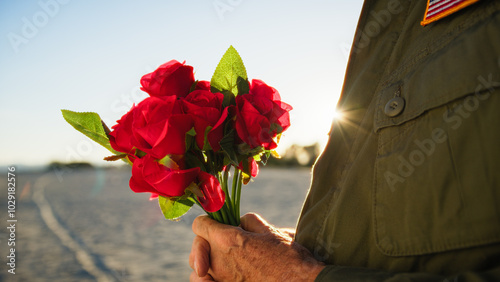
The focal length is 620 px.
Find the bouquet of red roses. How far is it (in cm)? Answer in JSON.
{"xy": [194, 136], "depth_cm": 56.6}
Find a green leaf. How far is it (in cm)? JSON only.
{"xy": [89, 127], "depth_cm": 59.4}
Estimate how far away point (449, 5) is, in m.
0.51
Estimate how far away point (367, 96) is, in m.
0.56
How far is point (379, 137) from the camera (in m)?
0.53
